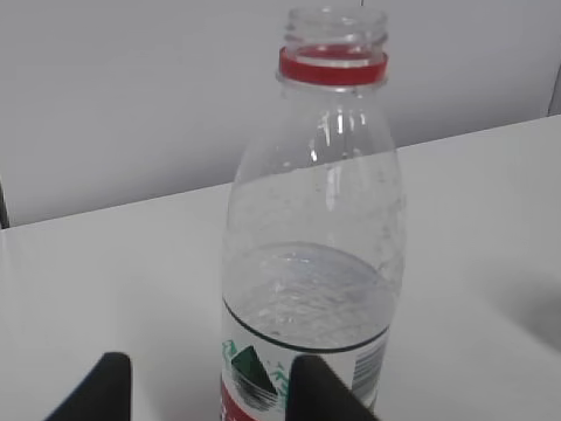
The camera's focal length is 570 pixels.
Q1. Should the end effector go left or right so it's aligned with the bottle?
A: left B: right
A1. B

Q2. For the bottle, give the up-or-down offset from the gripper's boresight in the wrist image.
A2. Up: 0.009 meters

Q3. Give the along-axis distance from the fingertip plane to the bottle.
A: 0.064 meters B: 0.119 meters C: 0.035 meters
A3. A

